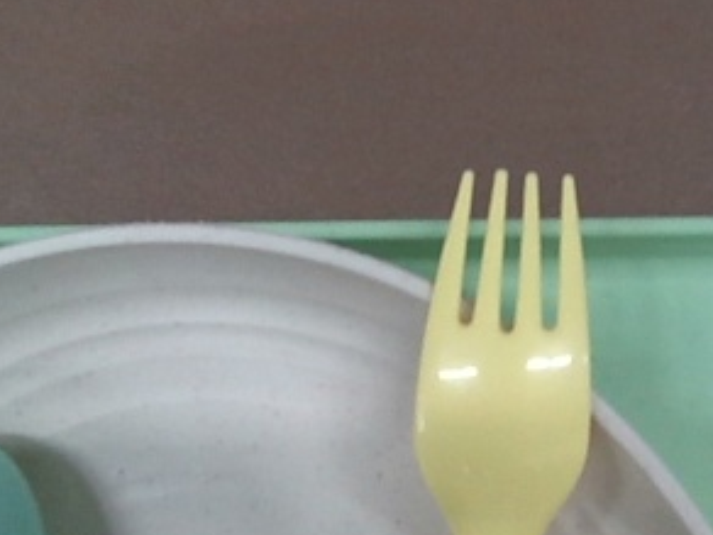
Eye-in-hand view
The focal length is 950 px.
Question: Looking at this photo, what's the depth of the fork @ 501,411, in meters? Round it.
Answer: Estimated at 0.14 m.

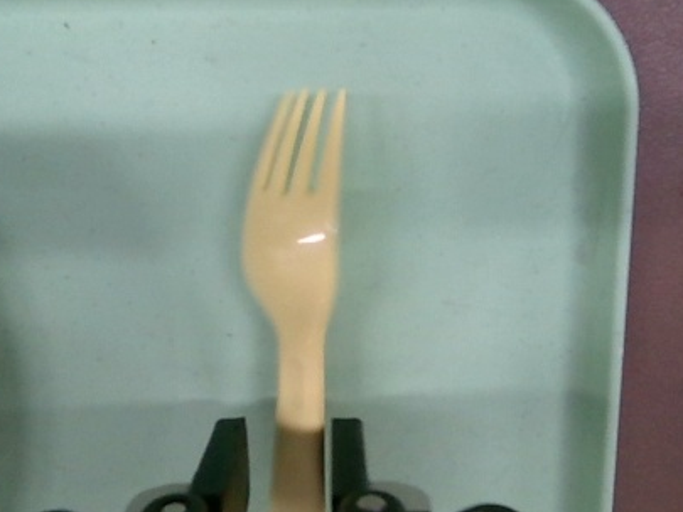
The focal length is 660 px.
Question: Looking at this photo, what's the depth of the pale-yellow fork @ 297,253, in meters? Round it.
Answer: Estimated at 0.15 m.

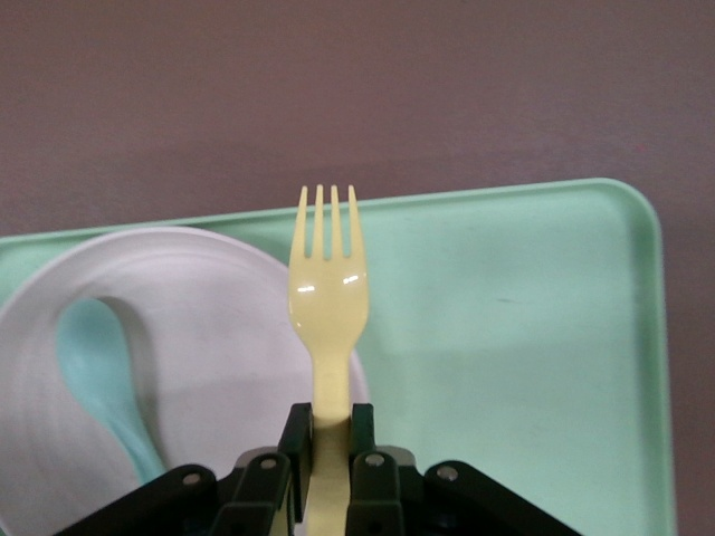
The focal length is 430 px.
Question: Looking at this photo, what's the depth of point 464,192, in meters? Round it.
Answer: Estimated at 0.23 m.

